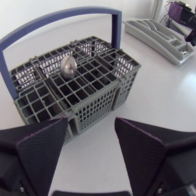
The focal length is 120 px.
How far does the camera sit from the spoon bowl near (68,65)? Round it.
18 centimetres
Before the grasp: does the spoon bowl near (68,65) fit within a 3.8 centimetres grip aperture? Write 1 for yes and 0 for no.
1
